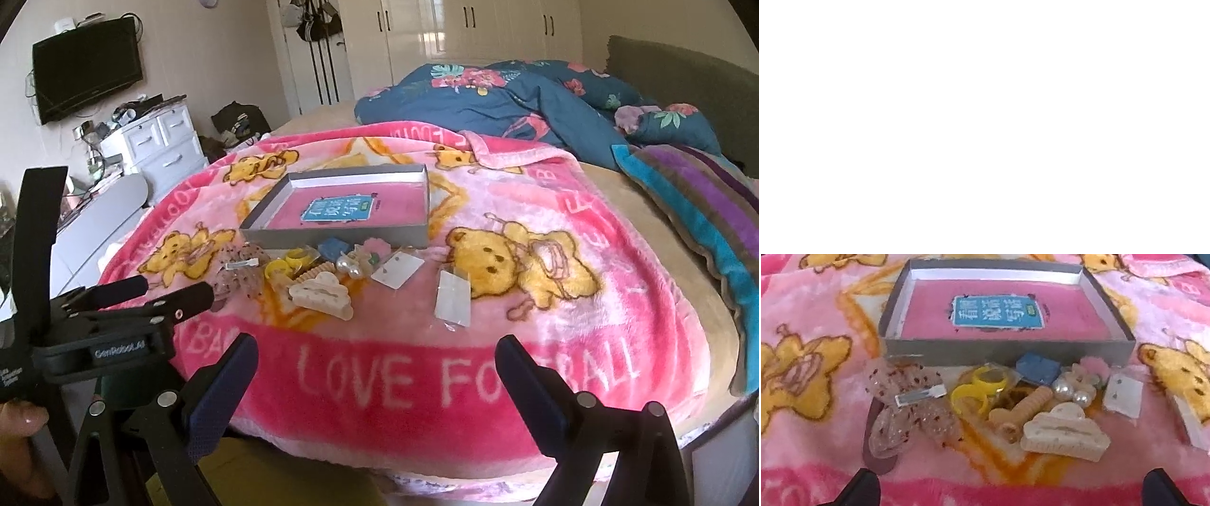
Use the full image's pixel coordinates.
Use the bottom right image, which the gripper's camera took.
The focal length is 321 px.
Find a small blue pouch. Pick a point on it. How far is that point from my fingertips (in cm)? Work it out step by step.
Where the fingertips would meet: pixel (1008, 469), depth ≈ 13.1 cm
Small blue pouch: pixel (1036, 368), depth ≈ 33.4 cm
Forward = object depth - fingertip depth = 33.4 - 13.1 = 20.3 cm
Right of the fingertips ≈ 2.9 cm
Down from the fingertips ≈ -5.3 cm
Total distance = √(forward² + right² + down²) = √(20.3² + 2.9² + (-5.3)²) = 21.2 cm
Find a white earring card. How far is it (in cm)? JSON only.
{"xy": [1124, 396], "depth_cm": 32.9}
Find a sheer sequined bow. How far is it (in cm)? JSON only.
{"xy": [911, 410], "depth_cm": 26.5}
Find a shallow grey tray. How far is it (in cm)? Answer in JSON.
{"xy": [1005, 355], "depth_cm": 35.6}
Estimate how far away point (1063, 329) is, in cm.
43.3
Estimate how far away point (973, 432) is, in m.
0.29
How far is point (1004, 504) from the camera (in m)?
0.24
